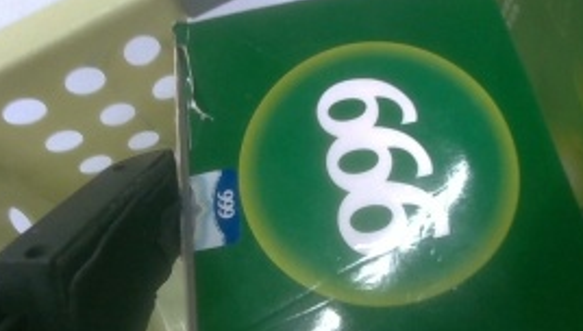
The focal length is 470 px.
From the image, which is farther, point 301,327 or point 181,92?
point 181,92

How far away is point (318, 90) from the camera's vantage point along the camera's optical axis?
3.83 inches

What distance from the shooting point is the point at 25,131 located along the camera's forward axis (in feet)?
0.397

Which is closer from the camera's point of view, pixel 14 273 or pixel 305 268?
pixel 14 273

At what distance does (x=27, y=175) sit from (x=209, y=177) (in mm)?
64

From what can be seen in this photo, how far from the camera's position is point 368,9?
103 mm

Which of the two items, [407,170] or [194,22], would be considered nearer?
[407,170]

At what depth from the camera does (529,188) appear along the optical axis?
3.31 inches

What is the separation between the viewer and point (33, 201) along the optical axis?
132 millimetres

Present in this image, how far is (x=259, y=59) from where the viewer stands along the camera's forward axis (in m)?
0.103

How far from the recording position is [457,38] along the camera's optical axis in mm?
98

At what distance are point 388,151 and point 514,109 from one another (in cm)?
2.7

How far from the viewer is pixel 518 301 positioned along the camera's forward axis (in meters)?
0.077

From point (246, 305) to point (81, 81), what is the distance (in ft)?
0.229

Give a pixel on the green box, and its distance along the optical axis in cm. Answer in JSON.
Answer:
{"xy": [370, 194], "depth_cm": 8.7}

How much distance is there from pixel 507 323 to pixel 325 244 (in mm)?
33

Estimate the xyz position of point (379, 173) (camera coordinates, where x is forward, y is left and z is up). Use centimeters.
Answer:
(8.8, -1.7, -0.1)

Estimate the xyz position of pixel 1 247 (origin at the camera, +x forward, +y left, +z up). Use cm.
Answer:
(11.0, 6.2, -1.7)
